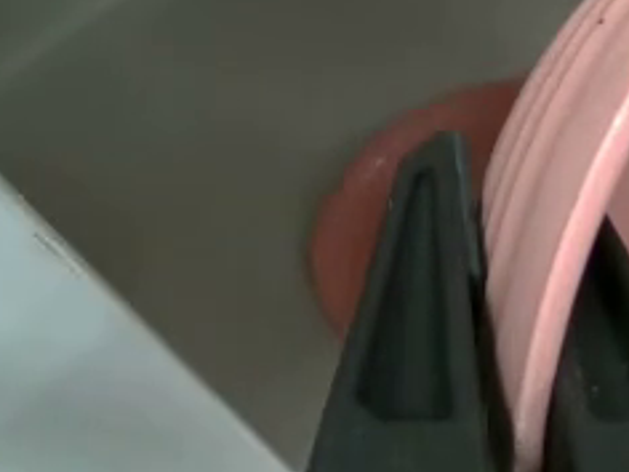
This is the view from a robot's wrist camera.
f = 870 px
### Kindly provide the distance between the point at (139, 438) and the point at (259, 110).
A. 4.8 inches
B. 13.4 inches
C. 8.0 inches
B. 13.4 inches

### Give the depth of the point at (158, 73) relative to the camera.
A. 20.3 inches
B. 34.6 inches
A. 20.3 inches

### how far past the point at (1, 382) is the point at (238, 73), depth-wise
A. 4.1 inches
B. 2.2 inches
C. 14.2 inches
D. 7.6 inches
C. 14.2 inches

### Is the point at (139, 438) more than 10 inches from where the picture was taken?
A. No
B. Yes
A. No

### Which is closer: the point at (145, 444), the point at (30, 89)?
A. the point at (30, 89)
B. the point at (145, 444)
B. the point at (145, 444)

